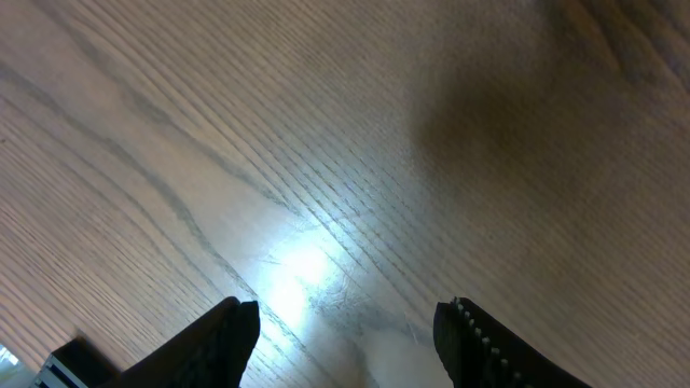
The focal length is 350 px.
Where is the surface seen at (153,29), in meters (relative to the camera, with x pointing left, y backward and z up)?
(0.128, -0.229, 0.109)

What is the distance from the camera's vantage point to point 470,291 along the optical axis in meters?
0.218

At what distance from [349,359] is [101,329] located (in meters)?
0.198

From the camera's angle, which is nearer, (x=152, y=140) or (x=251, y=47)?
(x=251, y=47)

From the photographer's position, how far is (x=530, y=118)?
19.8 cm

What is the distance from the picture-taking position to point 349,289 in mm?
231

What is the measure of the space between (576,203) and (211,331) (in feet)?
0.670

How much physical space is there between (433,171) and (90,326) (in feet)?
0.949

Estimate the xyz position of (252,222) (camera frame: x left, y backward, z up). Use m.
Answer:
(0.064, -0.237, -0.019)

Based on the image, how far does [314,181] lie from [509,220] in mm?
121

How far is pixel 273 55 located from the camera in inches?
8.58

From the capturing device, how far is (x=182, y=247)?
0.249 meters

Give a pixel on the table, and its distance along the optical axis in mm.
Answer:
(325, 129), 219 mm

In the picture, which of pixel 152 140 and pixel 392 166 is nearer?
pixel 392 166

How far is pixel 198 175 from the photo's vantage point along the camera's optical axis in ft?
0.782

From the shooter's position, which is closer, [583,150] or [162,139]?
[583,150]

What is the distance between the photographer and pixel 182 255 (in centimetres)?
25.0

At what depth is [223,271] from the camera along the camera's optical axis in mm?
246
